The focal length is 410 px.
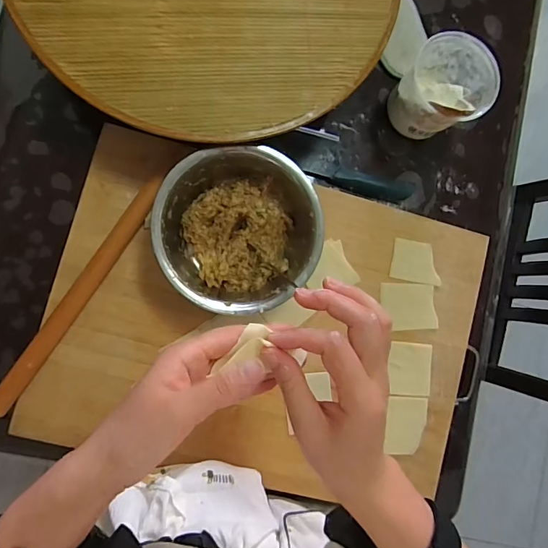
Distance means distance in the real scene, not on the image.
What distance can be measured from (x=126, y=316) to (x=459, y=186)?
0.53 m

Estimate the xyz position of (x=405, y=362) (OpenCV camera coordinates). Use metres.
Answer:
(0.181, 0.122, 0.589)

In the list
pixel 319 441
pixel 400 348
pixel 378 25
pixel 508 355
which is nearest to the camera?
pixel 319 441

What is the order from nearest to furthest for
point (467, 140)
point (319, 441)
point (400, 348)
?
1. point (319, 441)
2. point (400, 348)
3. point (467, 140)

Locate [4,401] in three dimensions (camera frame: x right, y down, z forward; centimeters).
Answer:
(-31.9, 15.0, 47.9)

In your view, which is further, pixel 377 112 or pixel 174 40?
pixel 377 112

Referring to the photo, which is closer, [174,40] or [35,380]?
[174,40]

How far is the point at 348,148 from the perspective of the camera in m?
0.61

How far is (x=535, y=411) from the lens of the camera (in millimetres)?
1559

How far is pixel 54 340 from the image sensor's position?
0.50 meters

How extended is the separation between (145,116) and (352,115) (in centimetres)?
32.0

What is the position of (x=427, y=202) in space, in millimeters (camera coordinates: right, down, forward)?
(233, -110, 637)

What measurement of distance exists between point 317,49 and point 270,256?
0.25 m

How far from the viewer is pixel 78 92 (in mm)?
421

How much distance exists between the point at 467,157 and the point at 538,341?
1.29 meters

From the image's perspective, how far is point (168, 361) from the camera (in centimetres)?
26.1

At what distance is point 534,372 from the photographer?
163.3 cm

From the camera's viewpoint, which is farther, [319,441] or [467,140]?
[467,140]

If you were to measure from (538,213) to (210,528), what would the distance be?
6.530 ft

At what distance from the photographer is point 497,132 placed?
66.3cm

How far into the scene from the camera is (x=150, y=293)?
0.54 m

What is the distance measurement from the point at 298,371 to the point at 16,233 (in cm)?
44.9

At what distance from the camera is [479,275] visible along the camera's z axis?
2.050ft
